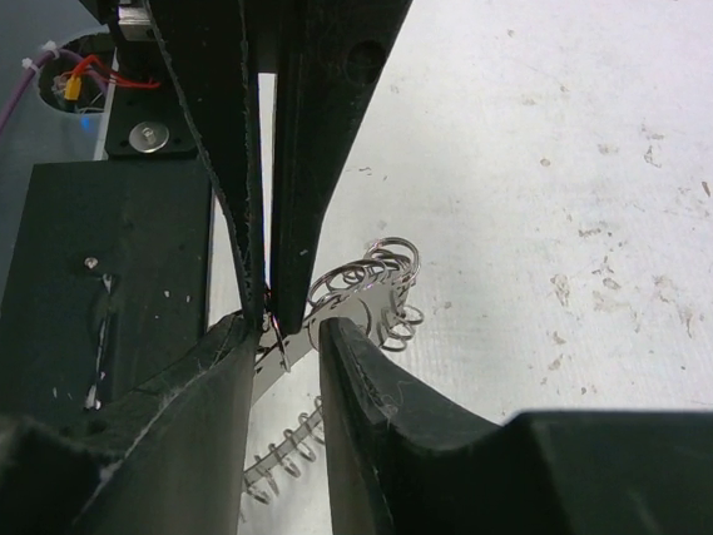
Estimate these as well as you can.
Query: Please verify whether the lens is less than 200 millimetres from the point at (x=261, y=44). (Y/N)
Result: Y
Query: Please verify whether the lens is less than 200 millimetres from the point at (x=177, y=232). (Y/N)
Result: N
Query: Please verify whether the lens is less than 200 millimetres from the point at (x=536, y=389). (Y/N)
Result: N
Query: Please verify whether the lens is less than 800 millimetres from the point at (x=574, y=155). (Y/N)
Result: Y
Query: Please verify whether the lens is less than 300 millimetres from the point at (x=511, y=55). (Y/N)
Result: N
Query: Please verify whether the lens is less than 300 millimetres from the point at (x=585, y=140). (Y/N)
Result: N
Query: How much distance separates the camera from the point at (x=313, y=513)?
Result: 291 millimetres, roughly.
